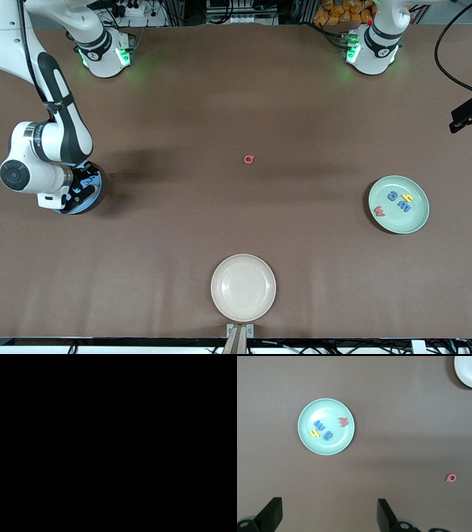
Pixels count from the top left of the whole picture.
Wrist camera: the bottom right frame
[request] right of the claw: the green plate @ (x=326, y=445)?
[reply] No.
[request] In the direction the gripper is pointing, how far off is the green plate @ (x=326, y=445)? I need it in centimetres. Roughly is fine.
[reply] 43
